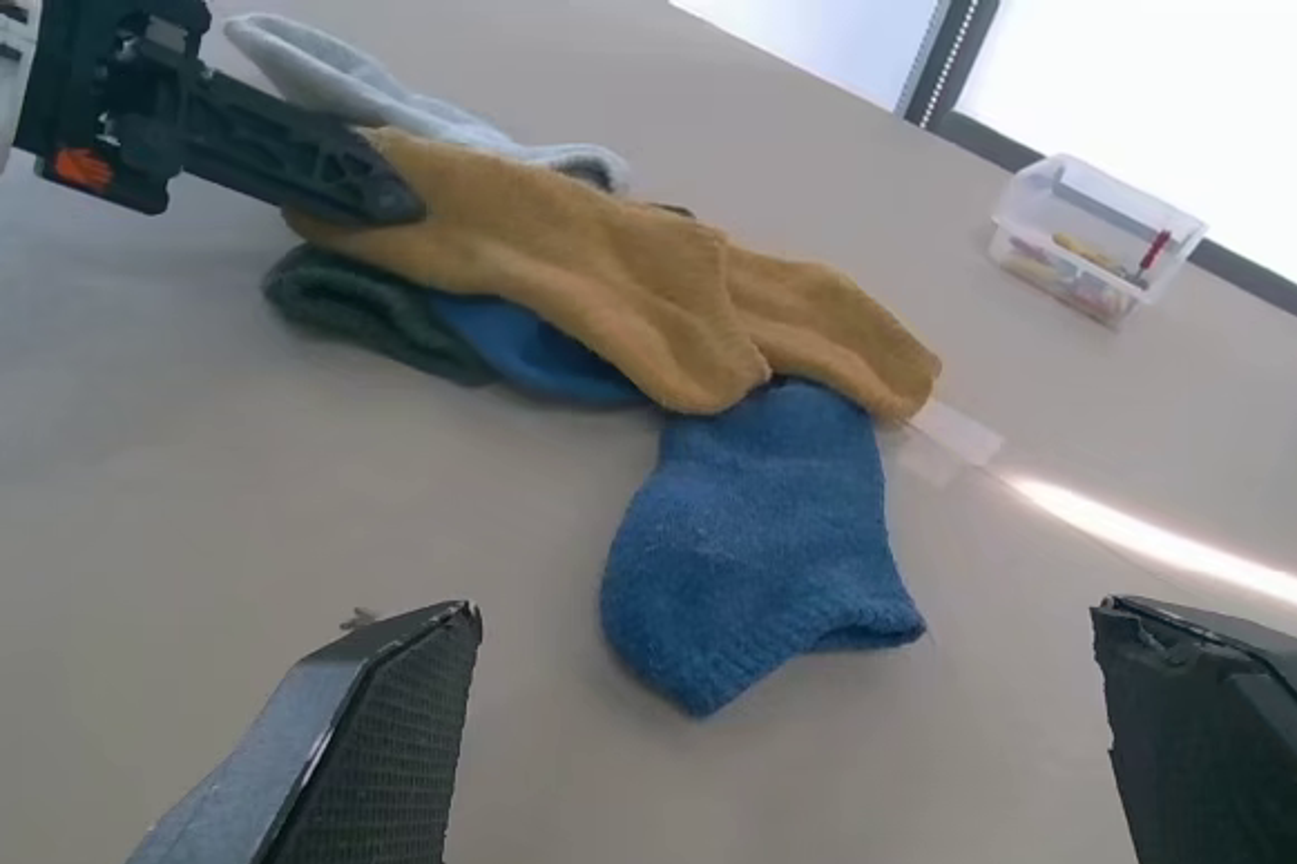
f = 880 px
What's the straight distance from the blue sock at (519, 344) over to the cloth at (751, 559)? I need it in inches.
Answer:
4.2 in
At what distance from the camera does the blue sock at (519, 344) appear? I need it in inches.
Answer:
11.1 in
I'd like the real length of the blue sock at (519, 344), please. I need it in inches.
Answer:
2.6 in
